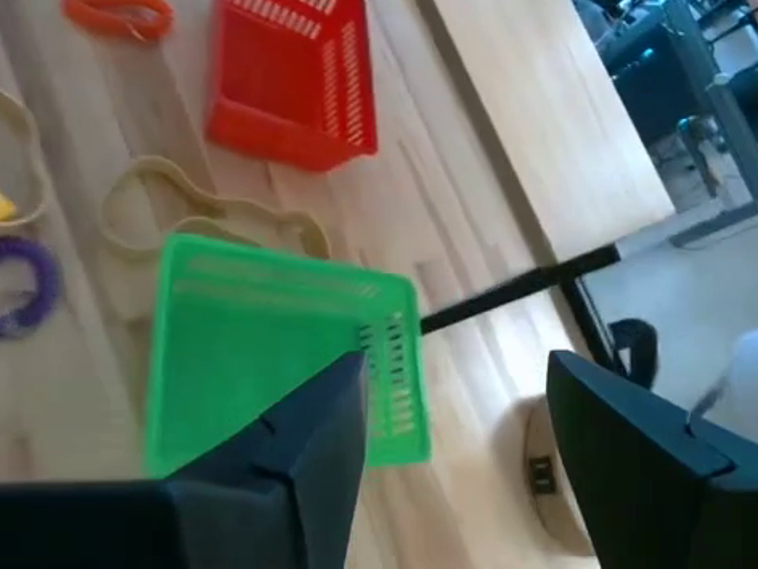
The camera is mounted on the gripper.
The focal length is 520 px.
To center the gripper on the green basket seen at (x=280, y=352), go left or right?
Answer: Left, that's it.
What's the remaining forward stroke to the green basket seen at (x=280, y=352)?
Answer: 191 mm along the approach axis.
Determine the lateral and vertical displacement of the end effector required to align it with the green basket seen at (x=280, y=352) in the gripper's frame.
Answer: You'd move 98 mm left and 101 mm down.
